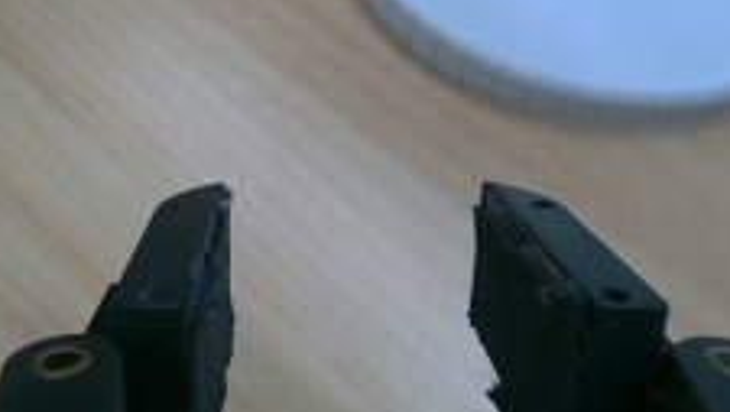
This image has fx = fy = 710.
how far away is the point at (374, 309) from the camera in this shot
Roughly 7.2 inches.
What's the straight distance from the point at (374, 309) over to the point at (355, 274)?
Roughly 0.4 inches.
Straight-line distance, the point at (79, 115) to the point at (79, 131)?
Roughly 0.2 inches.
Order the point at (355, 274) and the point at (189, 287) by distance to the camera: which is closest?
The point at (189, 287).
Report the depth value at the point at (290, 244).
Roughly 7.4 inches.
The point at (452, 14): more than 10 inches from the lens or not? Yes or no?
No.
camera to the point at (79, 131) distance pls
Roughly 7.9 inches.
